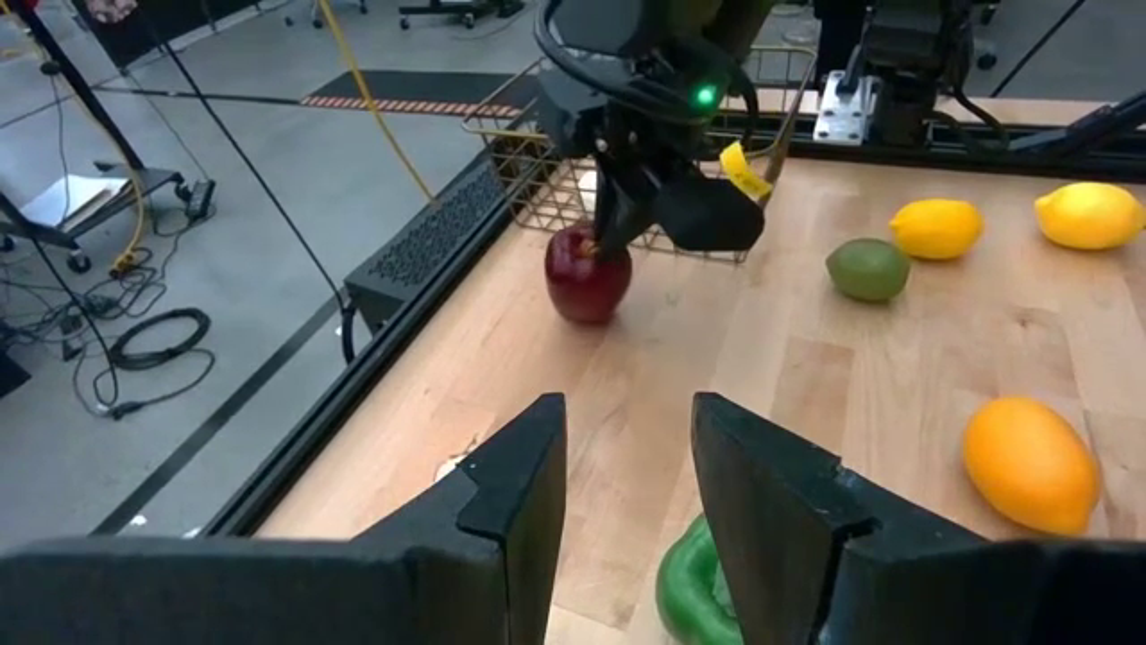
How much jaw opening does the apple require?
About 70 millimeters
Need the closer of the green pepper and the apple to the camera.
The green pepper
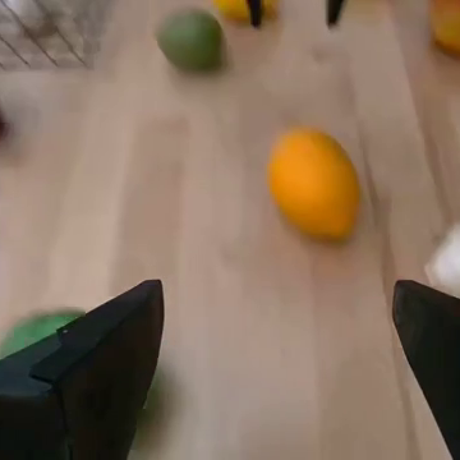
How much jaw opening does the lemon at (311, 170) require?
About 57 millimeters
